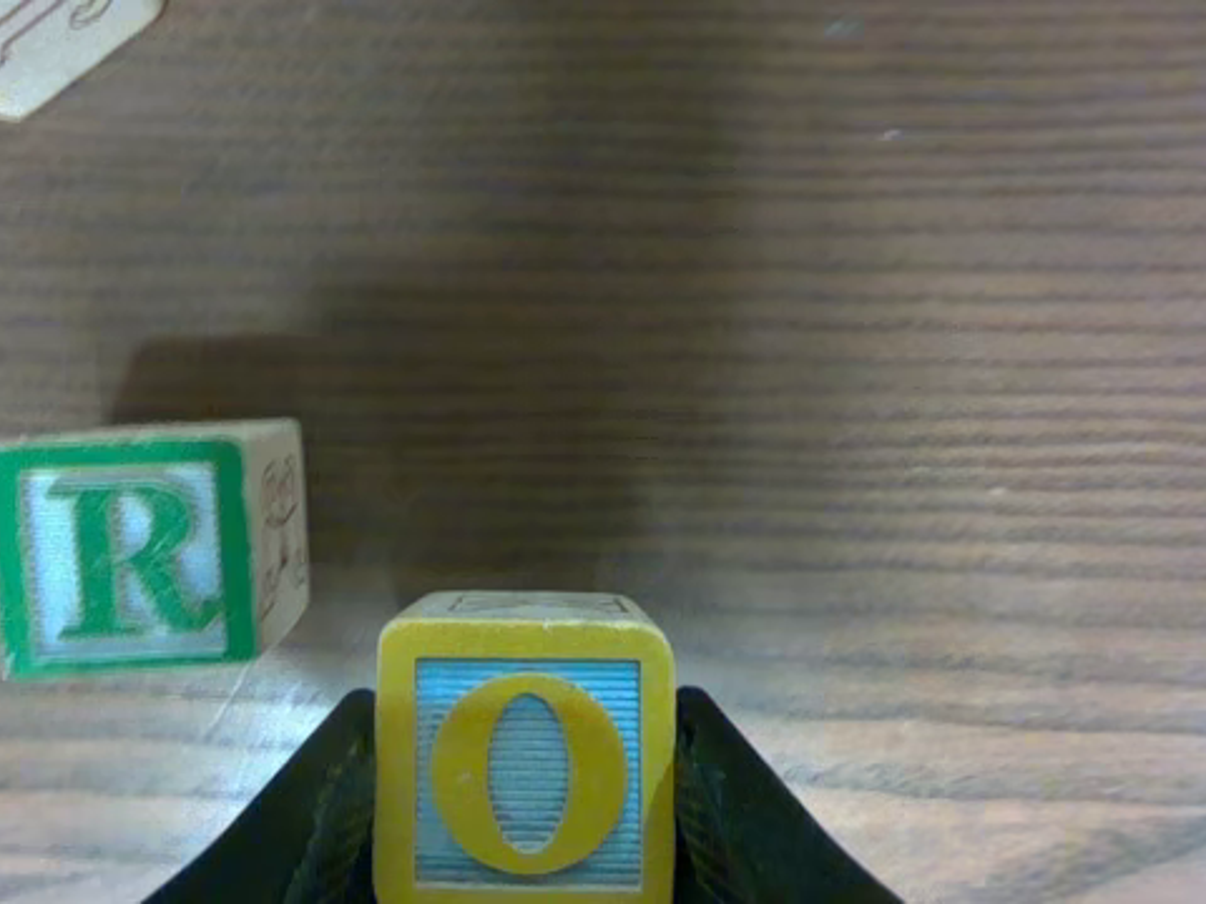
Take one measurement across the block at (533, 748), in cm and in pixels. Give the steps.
Actual span ≈ 2.9 cm
Endpoints: (378, 748), (672, 748)
Apparent span = 672 - 378 = 294 px
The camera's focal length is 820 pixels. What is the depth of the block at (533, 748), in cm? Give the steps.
Depth = focal length * actual span / apparent span = 820 * 2.9 / 294 = 8.1 cm
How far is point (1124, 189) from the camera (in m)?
0.125
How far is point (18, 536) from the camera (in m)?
0.093
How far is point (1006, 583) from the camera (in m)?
0.131
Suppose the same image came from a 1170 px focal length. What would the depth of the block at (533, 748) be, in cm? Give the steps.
Depth = focal length * actual span / apparent span = 1170 * 2.9 / 294 = 11.5 cm
